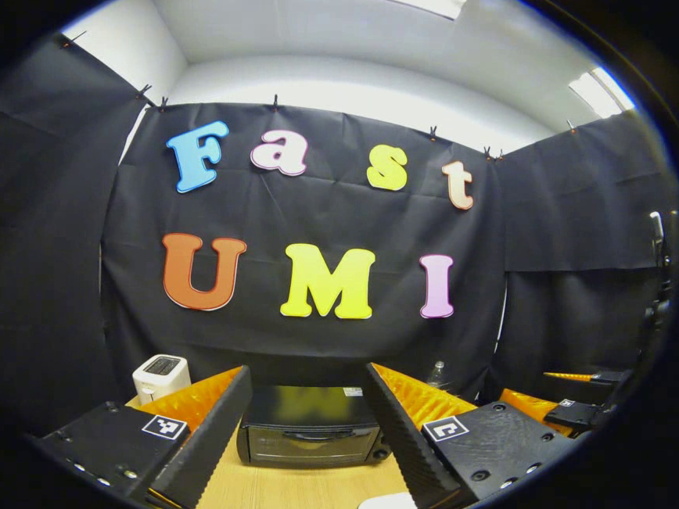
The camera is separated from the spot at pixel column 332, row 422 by 38.1 centimeters.
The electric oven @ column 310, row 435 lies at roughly 32.9 centimeters from the camera.
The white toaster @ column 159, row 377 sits 43.2 centimeters from the camera.
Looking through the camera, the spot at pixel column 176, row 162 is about 76.1 centimeters away.
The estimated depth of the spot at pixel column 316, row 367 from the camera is 77.8 centimeters.
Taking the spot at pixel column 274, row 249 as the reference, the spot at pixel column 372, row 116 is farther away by 26.9 centimeters.
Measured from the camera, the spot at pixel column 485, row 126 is 112.8 centimeters away.
